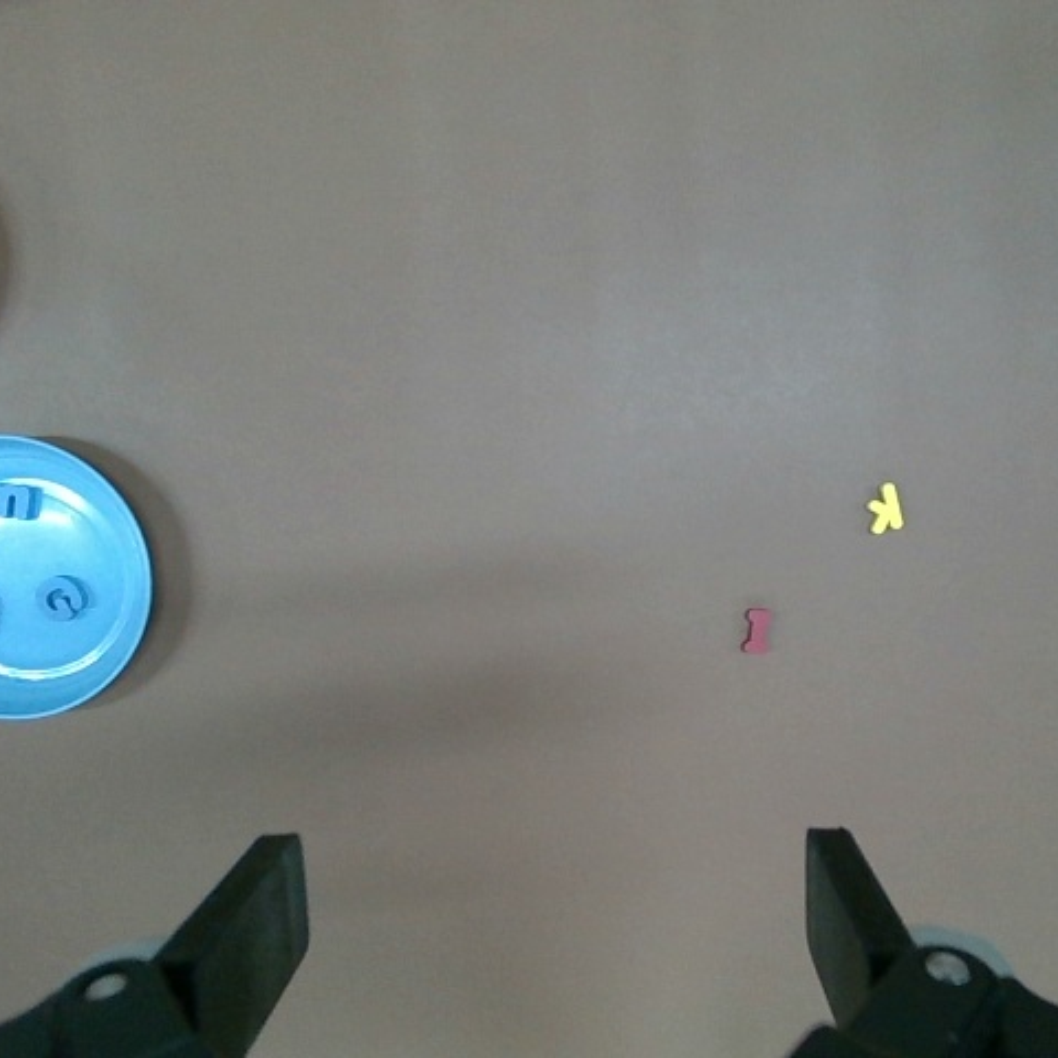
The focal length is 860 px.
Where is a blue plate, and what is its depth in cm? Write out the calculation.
Pixel: (27, 571)
Opposite edges: (27, 439), (27, 717)
Size in the image = 717 - 439 = 278 px
Physical size ≈ 19.5 cm
Distance = focal length × physical size / size in the image = 860 × 19.5 / 278 = 60.3 cm
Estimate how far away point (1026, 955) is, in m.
0.647
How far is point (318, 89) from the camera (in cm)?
58.2
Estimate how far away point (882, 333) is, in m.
0.603
